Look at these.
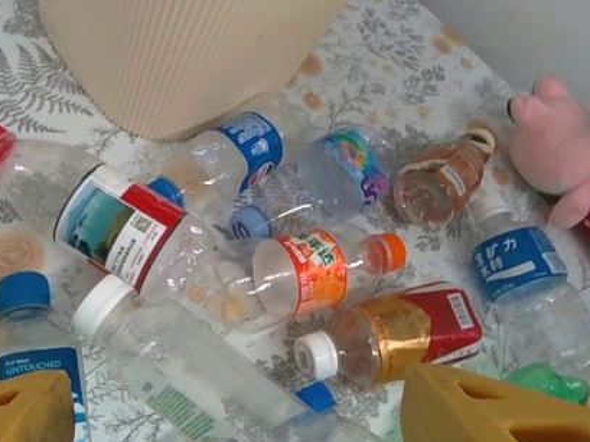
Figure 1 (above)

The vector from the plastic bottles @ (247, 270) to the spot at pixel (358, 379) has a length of 104 mm.
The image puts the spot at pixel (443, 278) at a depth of 518 mm.
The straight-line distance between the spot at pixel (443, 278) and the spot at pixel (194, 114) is 259 mm.
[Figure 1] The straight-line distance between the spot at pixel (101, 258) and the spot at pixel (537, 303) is 341 mm.
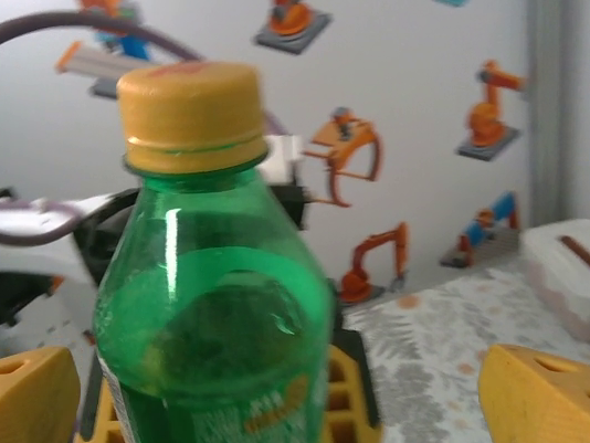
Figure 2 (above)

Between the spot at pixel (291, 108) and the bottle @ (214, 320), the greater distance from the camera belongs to the spot at pixel (291, 108).
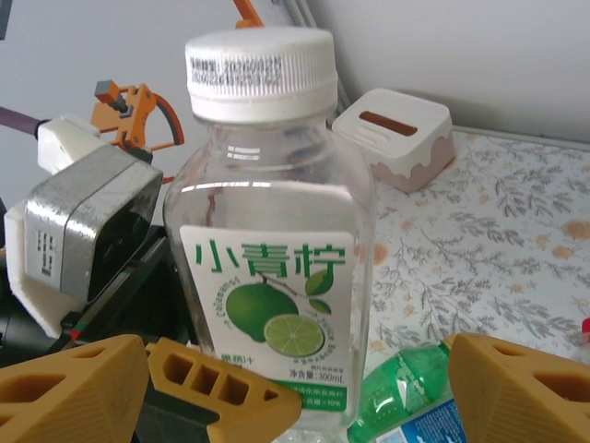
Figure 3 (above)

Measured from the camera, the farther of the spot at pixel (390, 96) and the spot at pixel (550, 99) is the spot at pixel (390, 96).
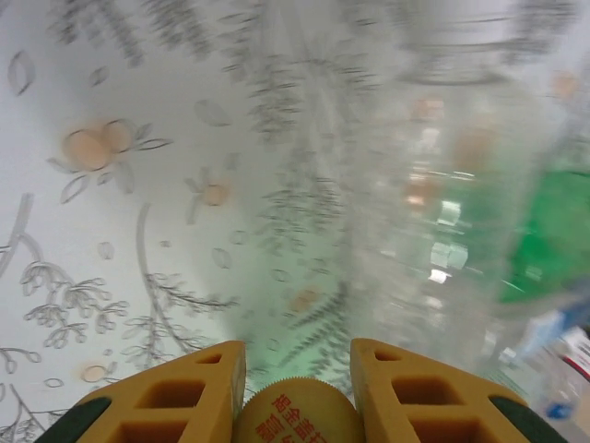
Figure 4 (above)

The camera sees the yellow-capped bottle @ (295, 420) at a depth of 71 mm.
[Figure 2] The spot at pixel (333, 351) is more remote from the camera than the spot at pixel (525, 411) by 96 mm.
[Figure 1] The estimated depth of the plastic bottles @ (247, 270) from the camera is 390 mm.
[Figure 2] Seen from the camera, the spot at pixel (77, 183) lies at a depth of 702 mm.
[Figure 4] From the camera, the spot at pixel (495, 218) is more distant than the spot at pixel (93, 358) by 90 mm.
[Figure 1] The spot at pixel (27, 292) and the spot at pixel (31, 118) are 165 mm apart.
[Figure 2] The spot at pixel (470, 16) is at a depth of 710 mm.
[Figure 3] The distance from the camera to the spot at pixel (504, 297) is 437 mm.
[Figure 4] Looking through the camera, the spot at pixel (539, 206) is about 201 mm away.
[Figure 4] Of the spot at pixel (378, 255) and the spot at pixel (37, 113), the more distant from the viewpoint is the spot at pixel (378, 255).
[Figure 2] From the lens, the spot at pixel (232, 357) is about 89 mm away.
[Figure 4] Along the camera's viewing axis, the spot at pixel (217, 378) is 71 mm out.
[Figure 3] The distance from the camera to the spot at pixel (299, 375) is 142 mm.
